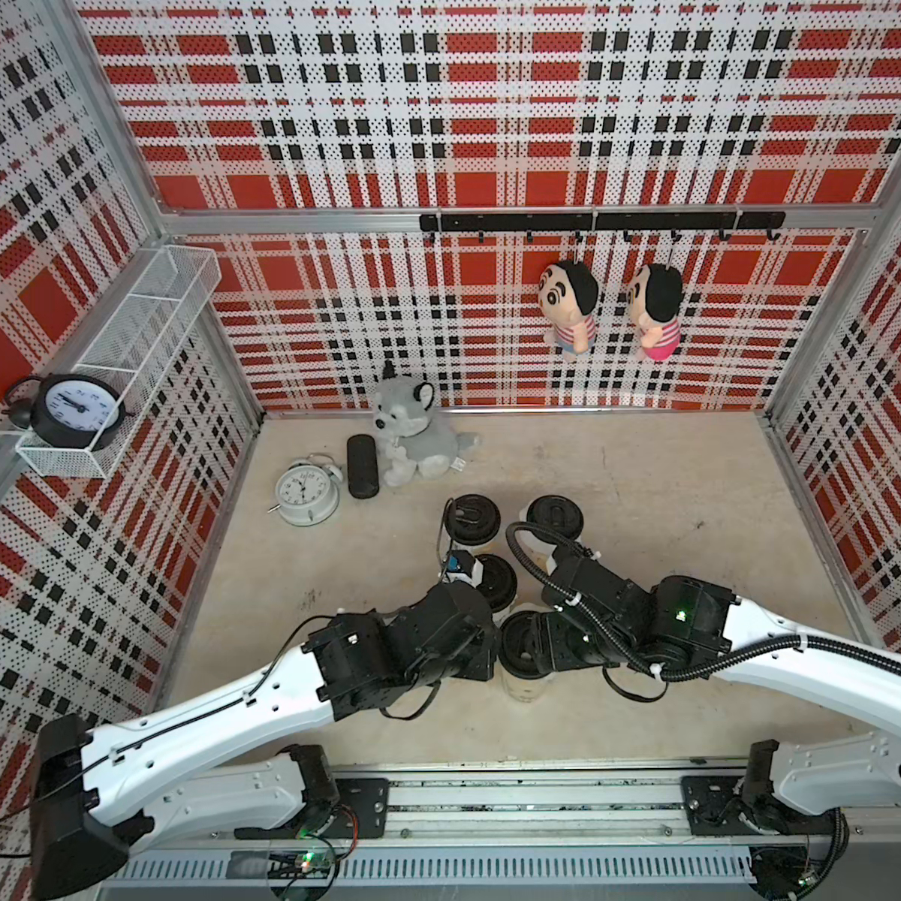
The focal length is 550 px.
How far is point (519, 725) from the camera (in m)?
0.826
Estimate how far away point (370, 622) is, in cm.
52.9
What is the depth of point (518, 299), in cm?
107.1
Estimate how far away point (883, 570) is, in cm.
95.1
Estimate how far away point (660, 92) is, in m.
0.787
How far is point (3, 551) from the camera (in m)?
0.636
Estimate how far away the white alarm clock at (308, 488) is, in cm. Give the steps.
Physical span ≈ 12.5 cm
Opposite edges: (278, 478), (339, 498)
Span in pixels = √((339 − 278)² + (498 − 478)²) = 64 px
Distance from the camera = focal length × physical span ÷ span in pixels = 550 × 12.5 ÷ 64 = 107.4 cm
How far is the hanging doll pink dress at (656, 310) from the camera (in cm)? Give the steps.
Physical span ≈ 16.7 cm
Opposite edges: (656, 263), (656, 358)
Span in pixels = 358 − 263 = 95 px
Distance from the camera = focal length × physical span ÷ span in pixels = 550 × 16.7 ÷ 95 = 96.7 cm
